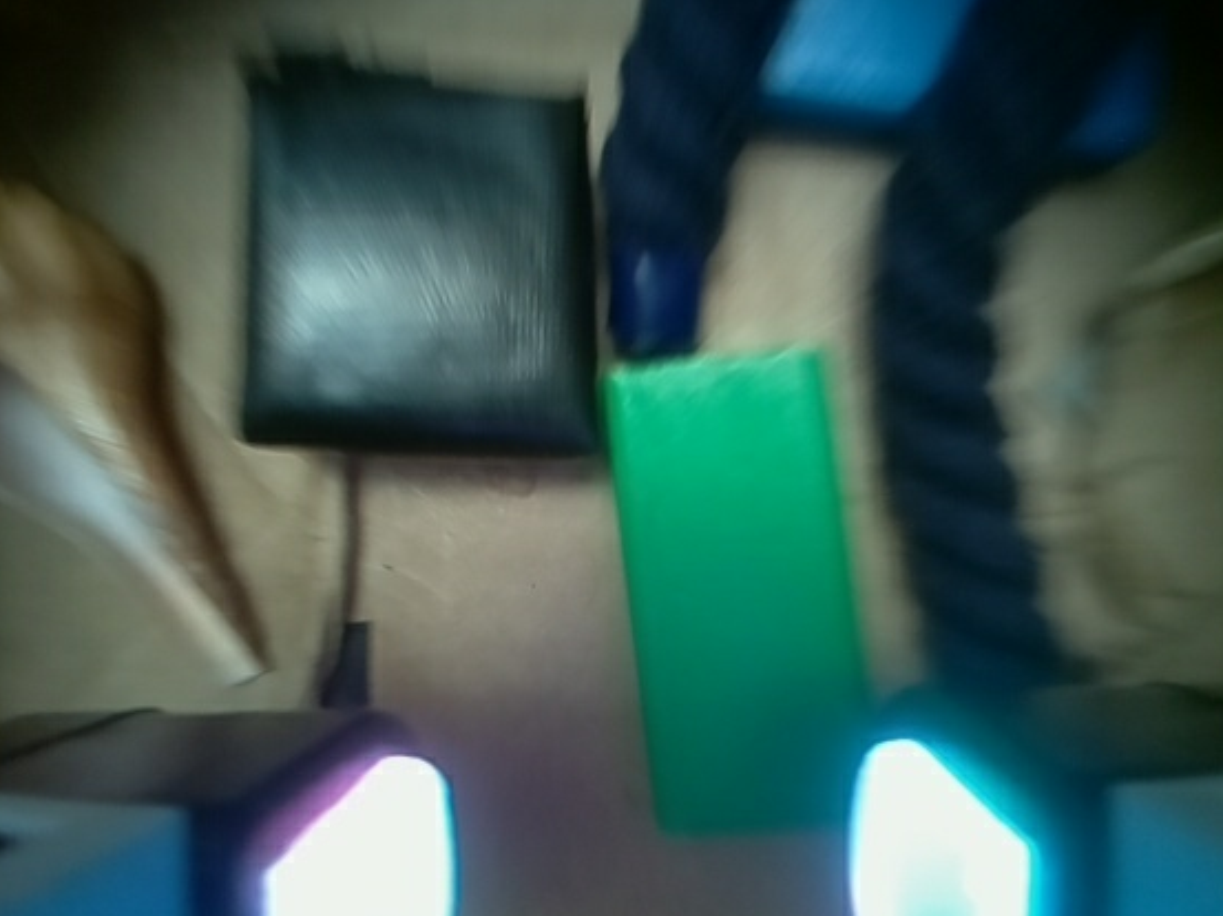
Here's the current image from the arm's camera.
Could you tell me the width of the green block? I need it in centimetres. A rough figure will do. Digits only.
Answer: 3
Guess the length of the green block. I need it in centimetres. A rough figure will do. Digits only.
Answer: 6
